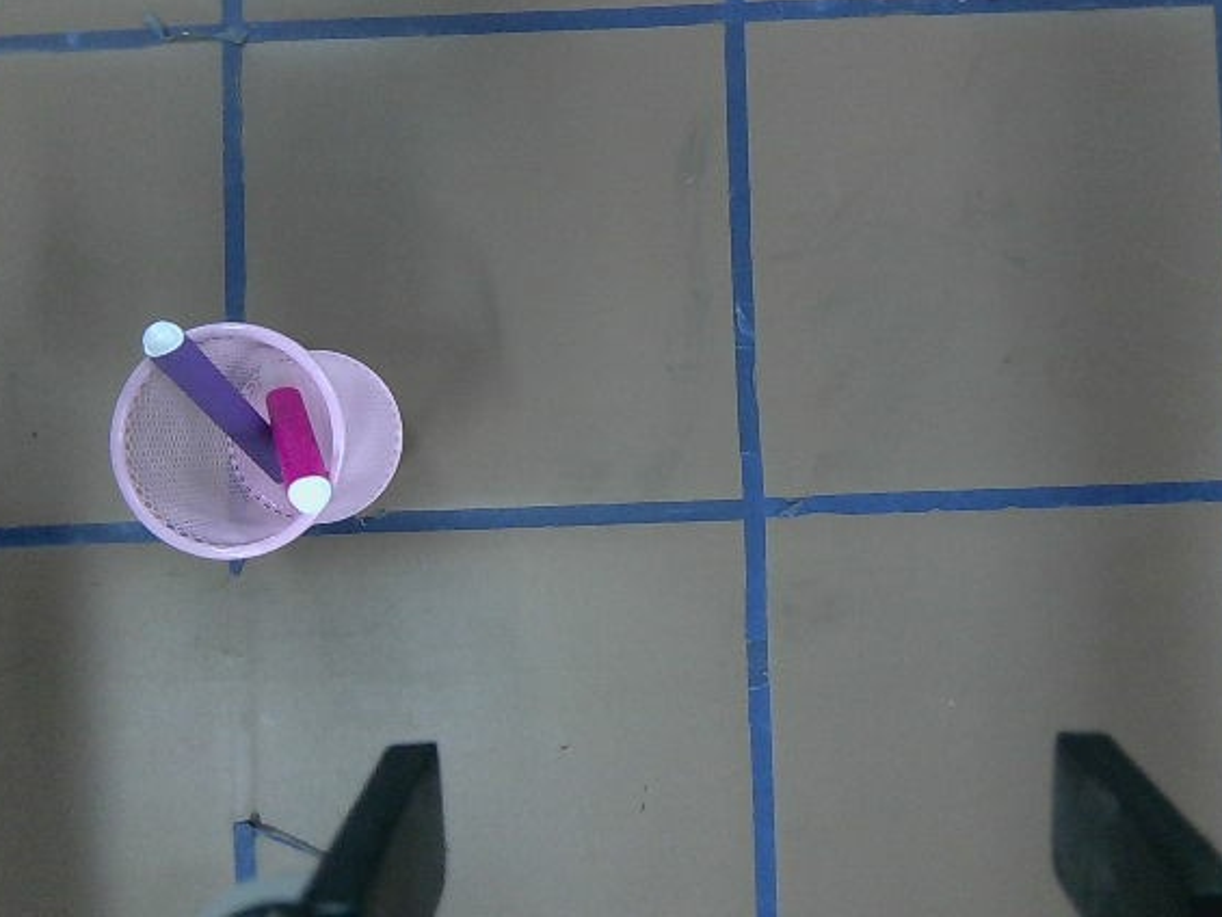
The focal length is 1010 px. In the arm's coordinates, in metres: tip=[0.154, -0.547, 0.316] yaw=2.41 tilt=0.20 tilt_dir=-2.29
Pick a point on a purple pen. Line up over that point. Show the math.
Purple pen: pixel (174, 353)
Going straight down, the gripper lands at: (698, 577)
Gap right in the picture ≈ -0.182 m
Gap up in the picture ≈ 0.095 m
Picture right, in the arm's axes = (cos(yaw), sin(yaw)) = (cos(2.41), sin(2.41)) = (-0.744, 0.668)
Picture up, in the arm's axes = (-sin(yaw), cos(yaw)) = (-0.668, -0.744)
Move = gap right × picture right + gap up × picture up = -0.182 × (-0.744, 0.668) + 0.095 × (-0.668, -0.744) = (0.072, -0.192) m
New position = tip + move = (0.154, -0.547) + (0.072, -0.192) = (0.226, -0.739) m
Distance to move = √(0.072² + (-0.192)²) = 0.205 m
Lined up before the move (within 0.02 m)? 0.205 ≥ 0.02, so no
